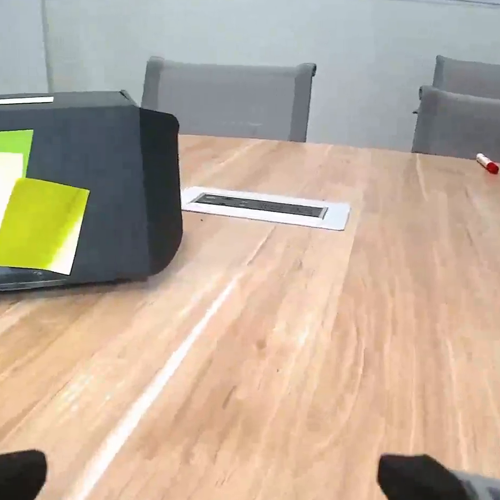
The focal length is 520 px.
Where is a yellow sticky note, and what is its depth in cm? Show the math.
Location: (43, 219)
Edges: (29, 267), (48, 181)
Span in pixels = sqrt((48 - 29)**2 + (267 - 181)**2) = 88 px
True span ~ 7.6 cm
Distance = focal length * true span / span in pixels = 520 * 7.6 / 88 = 44.9 cm
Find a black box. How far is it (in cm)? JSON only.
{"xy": [95, 142], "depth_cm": 44.0}
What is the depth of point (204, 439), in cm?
30.9
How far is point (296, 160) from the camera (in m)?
1.01
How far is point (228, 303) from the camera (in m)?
0.47
